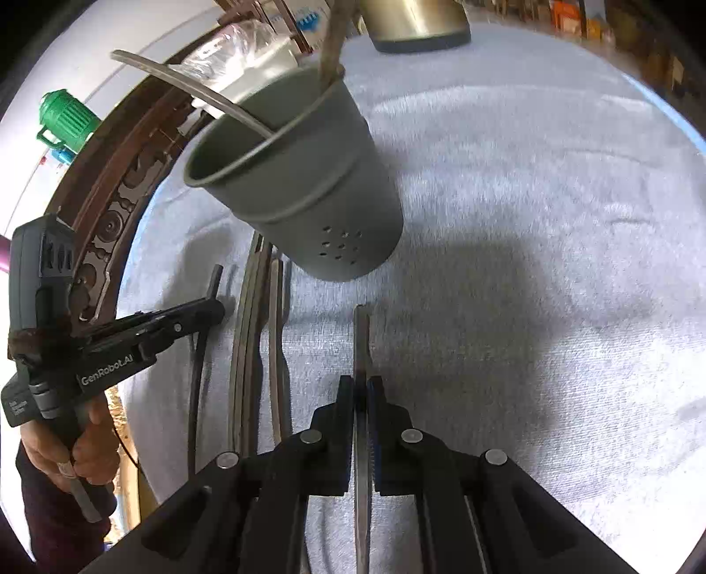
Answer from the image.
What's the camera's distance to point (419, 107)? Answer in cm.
Point (419, 107) sits about 18.9 cm away.
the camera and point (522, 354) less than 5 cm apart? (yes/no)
no
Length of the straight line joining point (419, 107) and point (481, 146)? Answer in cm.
The distance is about 8.1 cm.
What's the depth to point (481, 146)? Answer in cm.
Roughly 15.4 cm from the viewpoint.
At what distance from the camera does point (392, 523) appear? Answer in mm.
Somewhere near 107 mm.
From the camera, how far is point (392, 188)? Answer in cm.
Its depth is about 13.7 cm.
